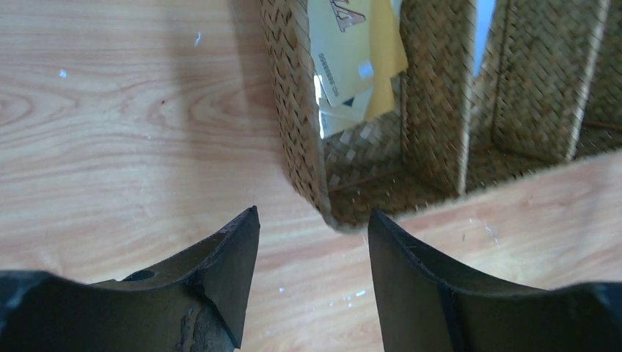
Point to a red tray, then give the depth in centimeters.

This photo doesn't show any red tray.

